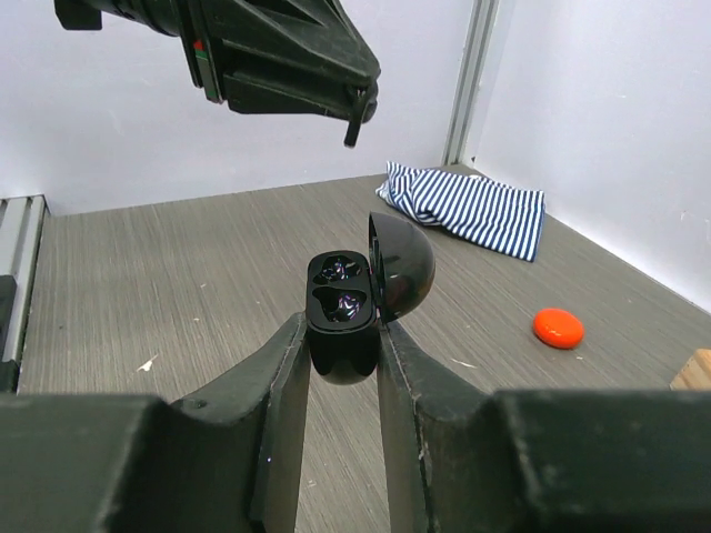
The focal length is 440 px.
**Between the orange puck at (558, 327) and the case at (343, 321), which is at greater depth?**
The orange puck.

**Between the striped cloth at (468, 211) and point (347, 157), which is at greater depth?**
Point (347, 157).

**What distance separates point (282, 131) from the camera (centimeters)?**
71.5 centimeters.

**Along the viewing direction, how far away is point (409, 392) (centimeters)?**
8.1 centimeters.

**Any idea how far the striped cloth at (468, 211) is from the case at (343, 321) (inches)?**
21.8 inches.

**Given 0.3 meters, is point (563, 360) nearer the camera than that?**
No.

